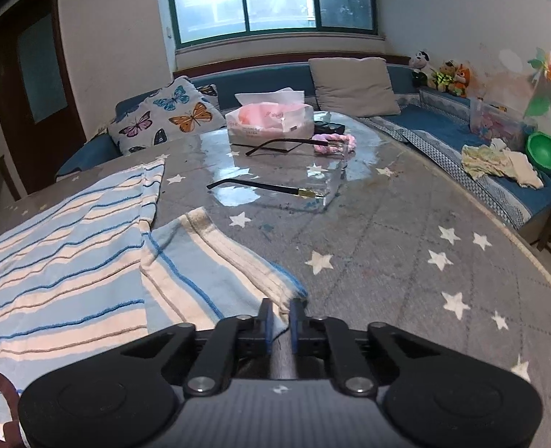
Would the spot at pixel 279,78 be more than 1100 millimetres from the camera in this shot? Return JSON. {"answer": true}
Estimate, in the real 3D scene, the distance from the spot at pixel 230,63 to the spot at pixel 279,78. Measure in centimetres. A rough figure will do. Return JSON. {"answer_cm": 54}
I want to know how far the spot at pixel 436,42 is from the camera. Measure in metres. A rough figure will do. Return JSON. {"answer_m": 1.55}
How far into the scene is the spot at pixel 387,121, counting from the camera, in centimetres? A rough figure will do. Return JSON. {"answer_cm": 158}
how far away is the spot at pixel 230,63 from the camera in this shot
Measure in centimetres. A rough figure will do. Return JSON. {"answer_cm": 189}
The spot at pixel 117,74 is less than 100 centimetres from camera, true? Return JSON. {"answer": false}
